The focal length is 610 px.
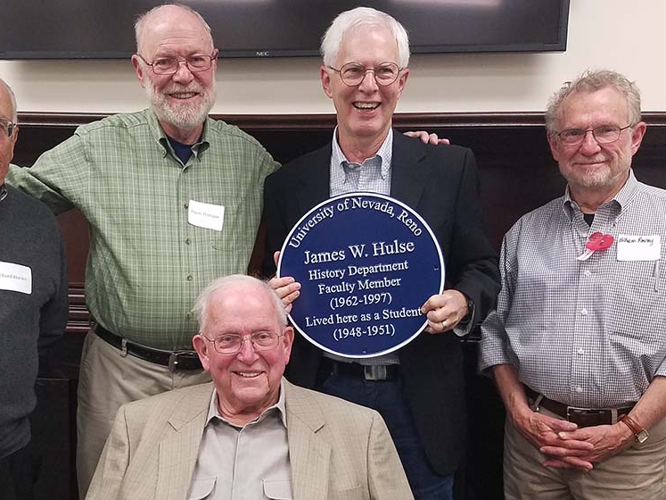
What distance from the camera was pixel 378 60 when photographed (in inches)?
61.3

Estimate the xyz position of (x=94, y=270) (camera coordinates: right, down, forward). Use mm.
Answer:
(-708, 62, 1737)

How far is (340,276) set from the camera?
63.2 inches

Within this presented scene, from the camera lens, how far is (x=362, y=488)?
1487 millimetres

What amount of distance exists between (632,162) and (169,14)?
1.66 metres

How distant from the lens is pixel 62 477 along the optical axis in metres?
2.29

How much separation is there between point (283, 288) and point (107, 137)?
72 cm

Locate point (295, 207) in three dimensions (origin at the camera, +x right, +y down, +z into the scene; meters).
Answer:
(-0.11, -0.12, 1.69)

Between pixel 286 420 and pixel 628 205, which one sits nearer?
pixel 286 420

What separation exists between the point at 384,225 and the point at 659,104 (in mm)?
1267

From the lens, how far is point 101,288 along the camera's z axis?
1.71 metres

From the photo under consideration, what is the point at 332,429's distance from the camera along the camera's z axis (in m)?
1.51

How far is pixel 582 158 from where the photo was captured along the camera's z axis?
5.61 feet

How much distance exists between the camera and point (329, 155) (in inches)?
67.1

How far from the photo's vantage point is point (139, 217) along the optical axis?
5.50 feet

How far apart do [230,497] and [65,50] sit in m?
1.66

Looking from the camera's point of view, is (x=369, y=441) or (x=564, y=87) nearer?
(x=369, y=441)

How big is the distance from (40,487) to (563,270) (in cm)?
206

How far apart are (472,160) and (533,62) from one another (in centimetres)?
74

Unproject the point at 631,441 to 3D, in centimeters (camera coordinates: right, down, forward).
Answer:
(78, 50, 172)
